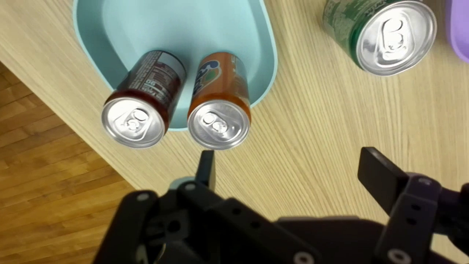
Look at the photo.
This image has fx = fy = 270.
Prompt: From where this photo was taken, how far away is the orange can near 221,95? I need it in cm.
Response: 21.9 cm

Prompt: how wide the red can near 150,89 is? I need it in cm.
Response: 5.3 cm

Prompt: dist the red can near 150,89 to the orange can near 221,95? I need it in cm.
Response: 6.2 cm

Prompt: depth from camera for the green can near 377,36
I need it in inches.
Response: 7.5 in

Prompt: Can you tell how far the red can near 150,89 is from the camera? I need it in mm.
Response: 227 mm

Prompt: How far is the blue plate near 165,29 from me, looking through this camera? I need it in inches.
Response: 11.2 in

